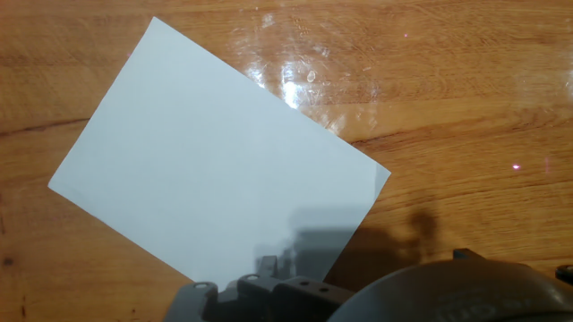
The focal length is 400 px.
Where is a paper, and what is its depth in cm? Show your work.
Location: (209, 173)
Edges: (101, 102), (337, 254)
Span in pixels = sqrt((337 - 101)**2 + (254 - 102)**2) = 281 px
Real span ~ 29.6 cm
Depth = focal length * real span / span in pixels = 400 * 29.6 / 281 = 42.1 cm
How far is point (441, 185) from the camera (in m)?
0.427
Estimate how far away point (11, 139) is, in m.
0.428
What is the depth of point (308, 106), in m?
0.426
